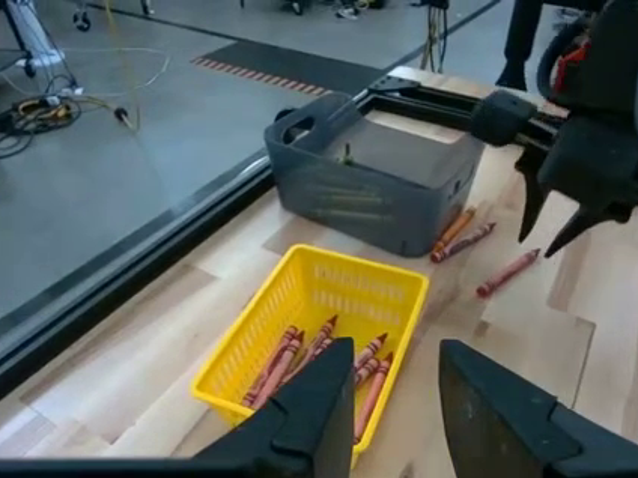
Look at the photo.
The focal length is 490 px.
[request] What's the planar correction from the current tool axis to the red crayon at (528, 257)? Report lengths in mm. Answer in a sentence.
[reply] The sideways and vertical offset from the gripper's axis to the red crayon at (528, 257) is 153 mm right and 87 mm down.
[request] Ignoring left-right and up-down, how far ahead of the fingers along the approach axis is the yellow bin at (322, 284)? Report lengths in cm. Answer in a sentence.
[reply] Looking down the gripper's axis, the fingertips are behind the yellow bin at (322, 284) by 27.4 cm.
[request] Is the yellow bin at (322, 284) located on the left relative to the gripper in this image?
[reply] yes
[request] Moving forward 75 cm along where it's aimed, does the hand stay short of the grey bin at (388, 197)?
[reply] no
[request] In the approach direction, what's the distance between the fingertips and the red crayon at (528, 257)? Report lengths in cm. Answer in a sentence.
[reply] The red crayon at (528, 257) lies ahead of the gripper tips, along the gripper axis, by 34.3 cm.
